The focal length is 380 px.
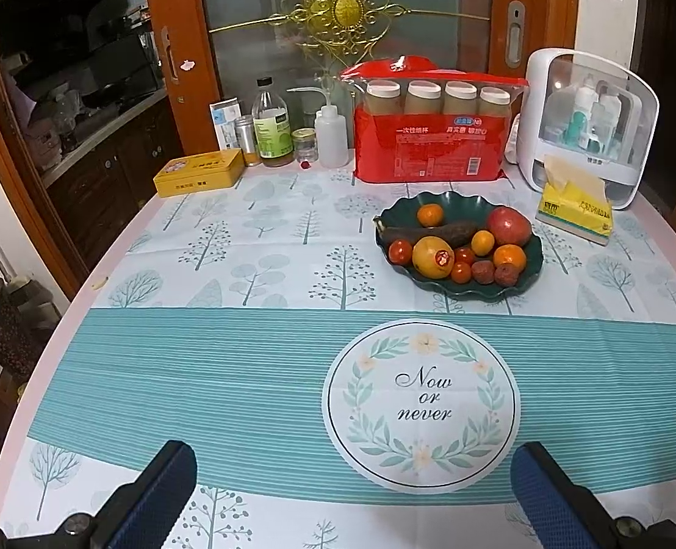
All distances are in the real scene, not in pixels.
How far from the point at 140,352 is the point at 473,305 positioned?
0.43 metres

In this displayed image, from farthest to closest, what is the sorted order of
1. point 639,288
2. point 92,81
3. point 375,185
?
point 92,81 → point 375,185 → point 639,288

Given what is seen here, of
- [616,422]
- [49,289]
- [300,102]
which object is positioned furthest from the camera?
[49,289]

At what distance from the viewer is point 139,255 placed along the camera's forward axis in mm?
598

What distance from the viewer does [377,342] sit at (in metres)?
0.42

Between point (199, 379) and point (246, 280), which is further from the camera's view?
point (246, 280)

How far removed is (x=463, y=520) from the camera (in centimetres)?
25.8

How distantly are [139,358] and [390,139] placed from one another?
0.52m

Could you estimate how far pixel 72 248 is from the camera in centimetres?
118.7

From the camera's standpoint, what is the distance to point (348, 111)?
835 millimetres

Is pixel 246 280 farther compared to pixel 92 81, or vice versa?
pixel 92 81

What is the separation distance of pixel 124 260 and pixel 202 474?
1.450 ft

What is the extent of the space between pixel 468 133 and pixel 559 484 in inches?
25.44

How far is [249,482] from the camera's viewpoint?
0.30 m

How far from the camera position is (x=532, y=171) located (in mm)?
643

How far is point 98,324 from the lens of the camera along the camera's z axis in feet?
1.58

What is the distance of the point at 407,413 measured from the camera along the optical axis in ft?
1.13

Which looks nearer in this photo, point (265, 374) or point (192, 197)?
point (265, 374)

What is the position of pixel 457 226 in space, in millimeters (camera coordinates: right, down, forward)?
(166, -71, 509)

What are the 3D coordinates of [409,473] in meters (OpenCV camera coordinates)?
(0.065, 0.177, 0.299)

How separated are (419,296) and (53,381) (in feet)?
1.72

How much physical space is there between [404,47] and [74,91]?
155.3cm

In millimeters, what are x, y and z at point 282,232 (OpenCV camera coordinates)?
(-89, -69, 597)
